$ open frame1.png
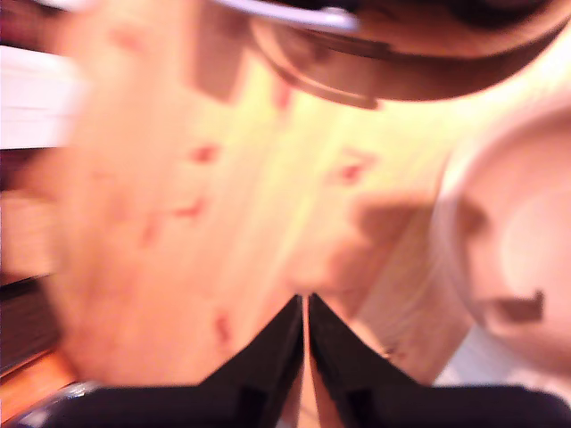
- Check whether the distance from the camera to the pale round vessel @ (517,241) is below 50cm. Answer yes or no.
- Yes.
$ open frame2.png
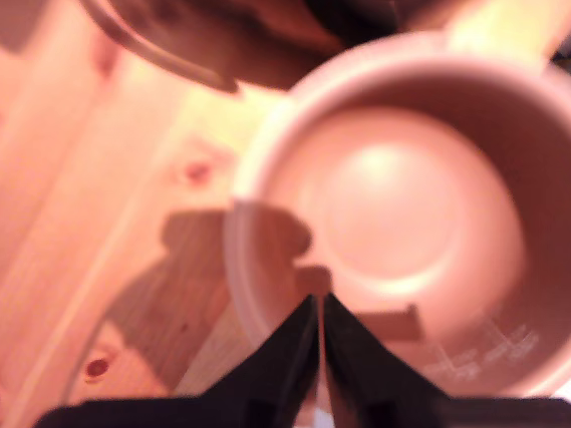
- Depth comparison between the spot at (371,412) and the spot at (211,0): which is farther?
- The spot at (211,0).
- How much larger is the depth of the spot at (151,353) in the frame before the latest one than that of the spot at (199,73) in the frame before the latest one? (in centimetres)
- 8.6cm.
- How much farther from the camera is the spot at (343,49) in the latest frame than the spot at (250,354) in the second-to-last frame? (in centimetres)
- 20.3cm.
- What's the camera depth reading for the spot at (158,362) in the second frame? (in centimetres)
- 32.8cm.
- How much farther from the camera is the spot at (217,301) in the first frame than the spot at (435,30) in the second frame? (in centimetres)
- 11.8cm.
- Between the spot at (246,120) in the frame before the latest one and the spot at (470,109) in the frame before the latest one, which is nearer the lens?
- The spot at (470,109) in the frame before the latest one.
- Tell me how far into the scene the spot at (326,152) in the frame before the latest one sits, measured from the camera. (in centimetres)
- 33.9cm.
